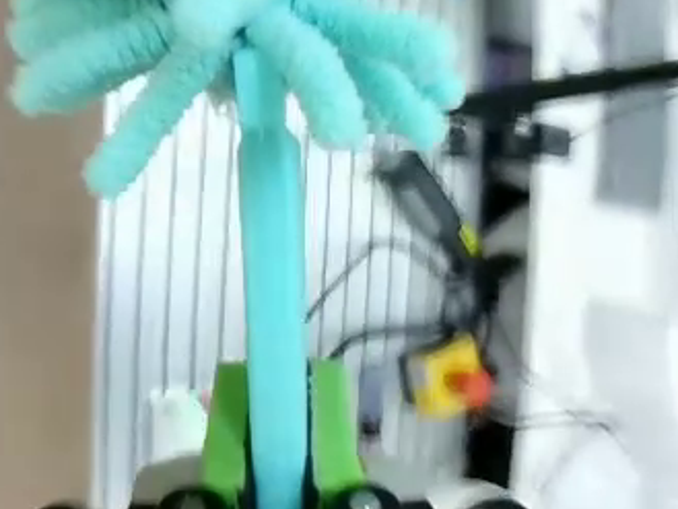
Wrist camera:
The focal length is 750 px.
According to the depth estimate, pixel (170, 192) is 71.9 cm from the camera.
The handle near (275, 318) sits 11.4 cm from the camera.
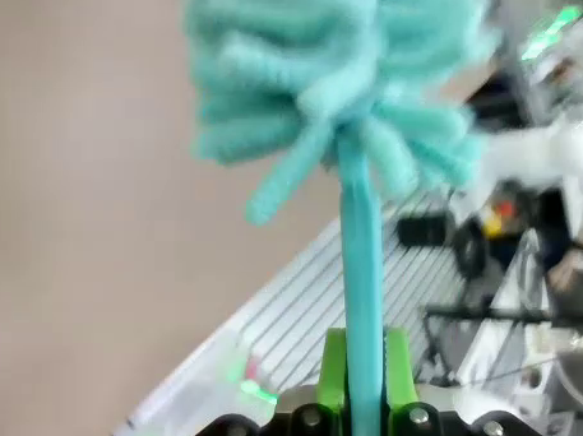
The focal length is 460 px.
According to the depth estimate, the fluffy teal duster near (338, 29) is 8.6 cm from the camera.
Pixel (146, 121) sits 39.8 cm from the camera.
